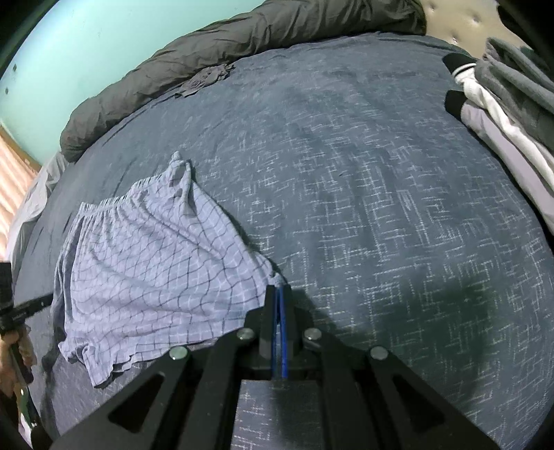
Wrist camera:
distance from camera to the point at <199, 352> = 7.1 cm
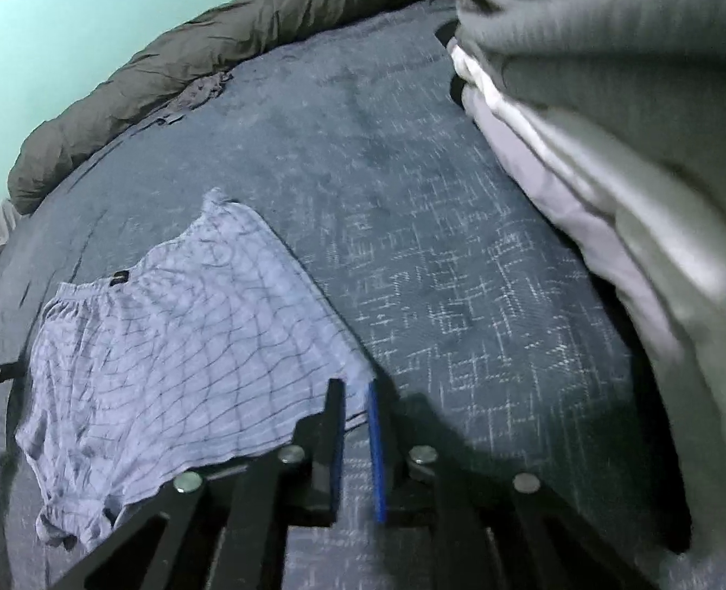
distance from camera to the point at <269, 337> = 18.6 cm
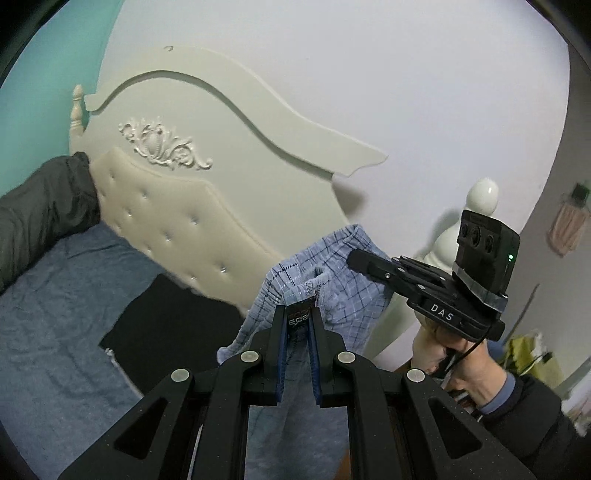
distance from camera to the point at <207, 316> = 34.7 cm
